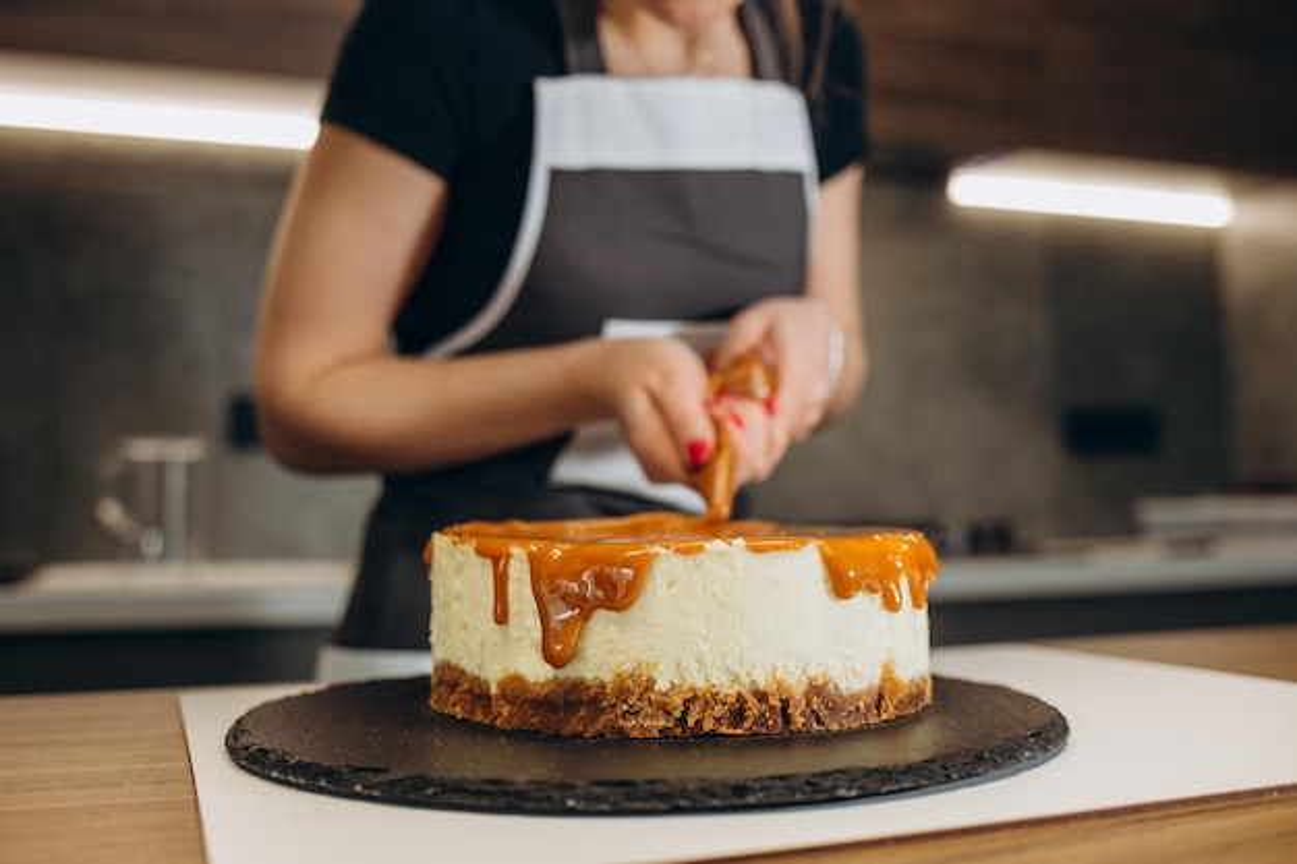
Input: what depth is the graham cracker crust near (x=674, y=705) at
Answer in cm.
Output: 79.7
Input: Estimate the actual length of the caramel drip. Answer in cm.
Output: 18.9
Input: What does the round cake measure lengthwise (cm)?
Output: 18.2
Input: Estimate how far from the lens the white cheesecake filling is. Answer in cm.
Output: 80.0
